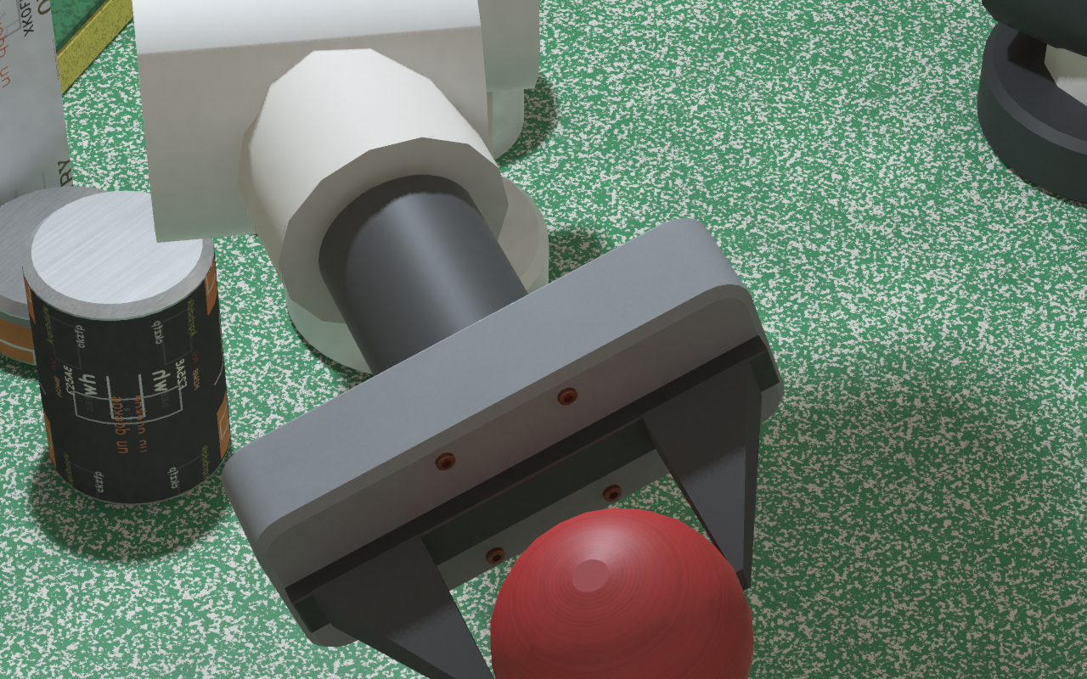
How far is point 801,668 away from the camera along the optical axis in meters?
1.200

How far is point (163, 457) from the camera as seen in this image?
124.1 centimetres

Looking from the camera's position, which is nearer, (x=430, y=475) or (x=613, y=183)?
(x=430, y=475)

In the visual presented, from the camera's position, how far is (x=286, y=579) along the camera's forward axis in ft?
2.548

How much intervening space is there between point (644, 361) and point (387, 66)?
0.128 meters

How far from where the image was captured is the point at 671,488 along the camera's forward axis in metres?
1.270

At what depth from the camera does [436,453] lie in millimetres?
767

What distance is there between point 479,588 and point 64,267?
8.03 inches

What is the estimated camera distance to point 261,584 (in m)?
1.230

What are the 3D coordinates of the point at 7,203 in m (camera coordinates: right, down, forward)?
(-0.230, -0.058, 1.343)

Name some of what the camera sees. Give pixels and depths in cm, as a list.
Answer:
- can (126, 350): 119.8 cm

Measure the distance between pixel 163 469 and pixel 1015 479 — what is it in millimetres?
344

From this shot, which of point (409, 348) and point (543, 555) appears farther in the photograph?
point (409, 348)

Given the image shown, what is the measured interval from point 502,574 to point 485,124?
0.404 metres

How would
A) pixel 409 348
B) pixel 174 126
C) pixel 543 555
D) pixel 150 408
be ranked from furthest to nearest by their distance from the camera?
1. pixel 150 408
2. pixel 174 126
3. pixel 409 348
4. pixel 543 555

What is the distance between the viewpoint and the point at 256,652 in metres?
1.205

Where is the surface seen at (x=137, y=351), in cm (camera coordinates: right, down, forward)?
(-15.5, 0.5, 119.9)

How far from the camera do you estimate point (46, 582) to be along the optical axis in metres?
1.230
